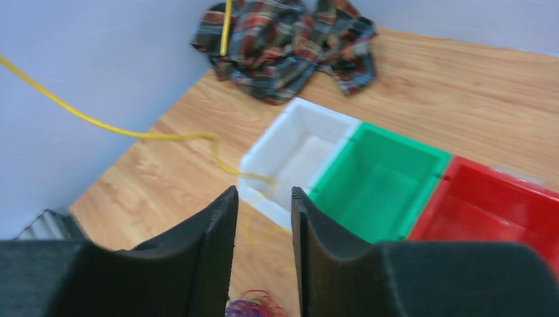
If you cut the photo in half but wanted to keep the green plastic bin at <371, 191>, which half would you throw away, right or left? Left.
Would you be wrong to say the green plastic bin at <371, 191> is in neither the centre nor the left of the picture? No.
